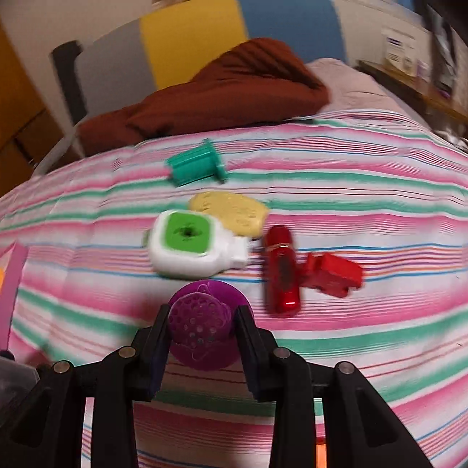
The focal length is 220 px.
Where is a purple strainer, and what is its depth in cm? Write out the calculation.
Location: (205, 326)
Endpoints: (169, 314), (233, 332)
Span in the image = √((233 − 169)² + (332 − 314)²) = 66 px
Physical span ≈ 3.3 cm
Depth = focal length × physical span / span in the image = 220 × 3.3 / 66 = 11.0 cm
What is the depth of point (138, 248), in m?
0.220
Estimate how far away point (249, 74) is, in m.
0.346
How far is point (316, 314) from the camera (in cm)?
14.6
